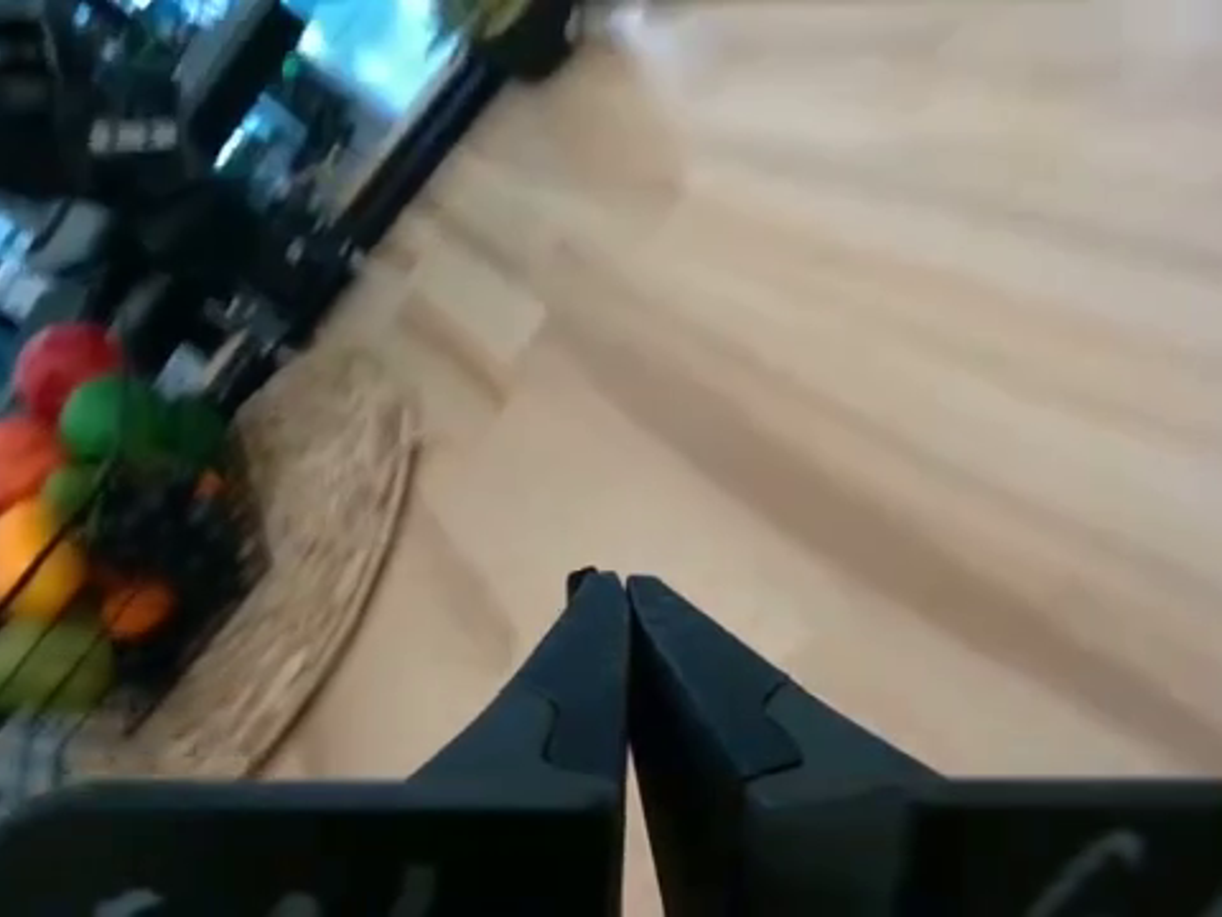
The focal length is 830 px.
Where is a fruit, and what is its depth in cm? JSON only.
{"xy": [70, 355], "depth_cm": 60.7}
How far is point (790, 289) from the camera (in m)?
0.371
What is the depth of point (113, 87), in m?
0.497
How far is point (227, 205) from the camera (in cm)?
67.7
